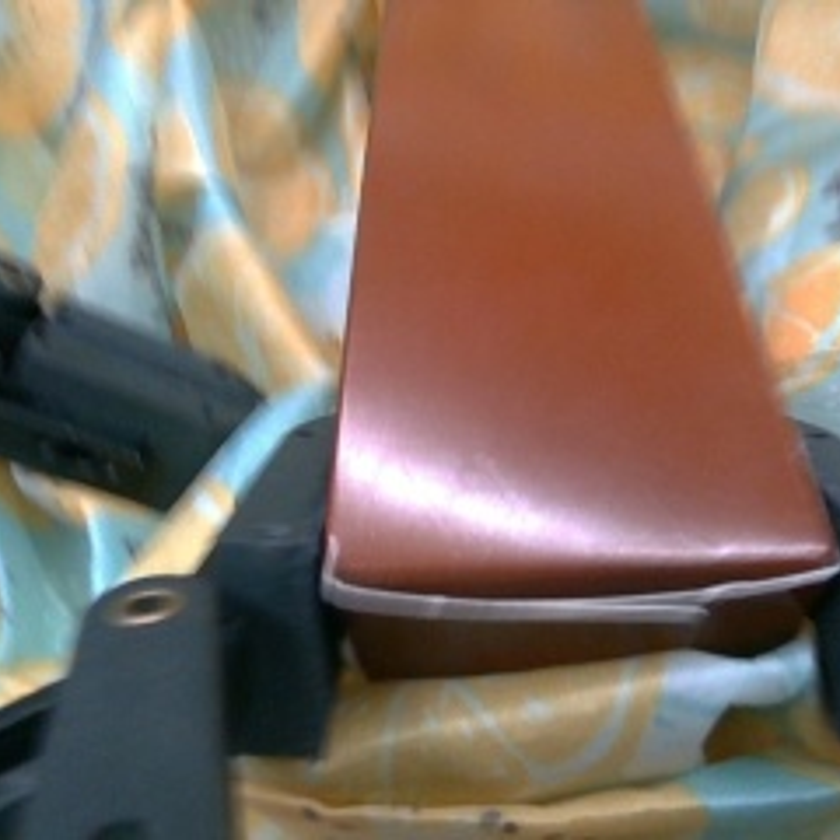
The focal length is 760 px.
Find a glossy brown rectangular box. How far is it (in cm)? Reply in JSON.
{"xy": [551, 330], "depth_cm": 8.6}
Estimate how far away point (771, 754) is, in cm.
7.7
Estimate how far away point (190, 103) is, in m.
0.145
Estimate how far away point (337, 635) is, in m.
0.075
